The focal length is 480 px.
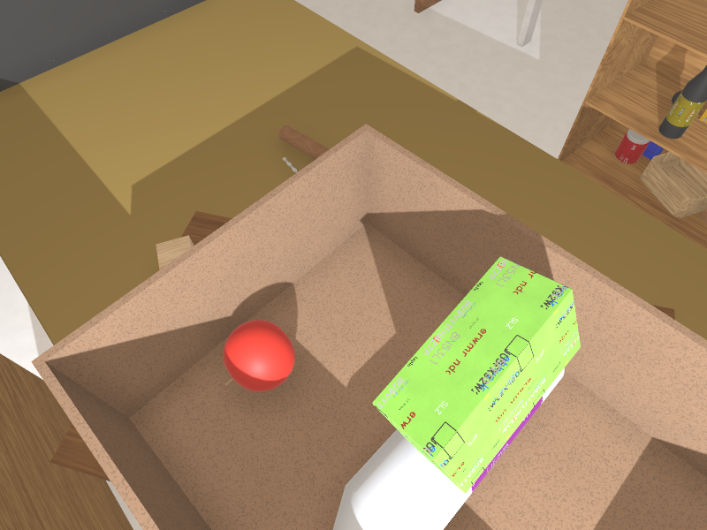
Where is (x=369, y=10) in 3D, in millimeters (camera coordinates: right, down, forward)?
(88, -1376, 2584)

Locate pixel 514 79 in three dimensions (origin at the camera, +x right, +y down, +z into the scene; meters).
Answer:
(0.749, -0.864, 2.224)

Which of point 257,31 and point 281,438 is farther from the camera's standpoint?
point 257,31

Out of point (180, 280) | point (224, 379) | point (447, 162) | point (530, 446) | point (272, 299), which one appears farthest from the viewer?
point (447, 162)

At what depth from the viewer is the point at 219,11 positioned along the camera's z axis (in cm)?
100.7

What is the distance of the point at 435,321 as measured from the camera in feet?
1.941

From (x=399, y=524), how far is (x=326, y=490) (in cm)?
11.6

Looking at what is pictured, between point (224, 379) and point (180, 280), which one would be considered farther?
point (224, 379)

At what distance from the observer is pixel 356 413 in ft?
1.745

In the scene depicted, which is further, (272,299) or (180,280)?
(272,299)

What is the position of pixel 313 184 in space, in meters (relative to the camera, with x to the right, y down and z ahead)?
(-0.044, -0.089, 0.527)

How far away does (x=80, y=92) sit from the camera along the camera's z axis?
0.870 meters

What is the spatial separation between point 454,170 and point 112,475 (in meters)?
0.593

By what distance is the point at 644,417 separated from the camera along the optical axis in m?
0.498

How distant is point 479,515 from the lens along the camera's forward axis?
47.3cm

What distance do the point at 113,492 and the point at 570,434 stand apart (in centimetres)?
125.8

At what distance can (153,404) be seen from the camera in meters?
0.544

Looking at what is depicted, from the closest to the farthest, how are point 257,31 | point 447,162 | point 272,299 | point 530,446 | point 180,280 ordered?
1. point 180,280
2. point 530,446
3. point 272,299
4. point 447,162
5. point 257,31

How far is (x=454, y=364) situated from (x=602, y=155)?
59.06 inches

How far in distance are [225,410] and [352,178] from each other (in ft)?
1.004

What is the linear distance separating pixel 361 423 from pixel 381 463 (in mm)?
96

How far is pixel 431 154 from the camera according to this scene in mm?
758

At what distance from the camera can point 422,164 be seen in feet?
1.668
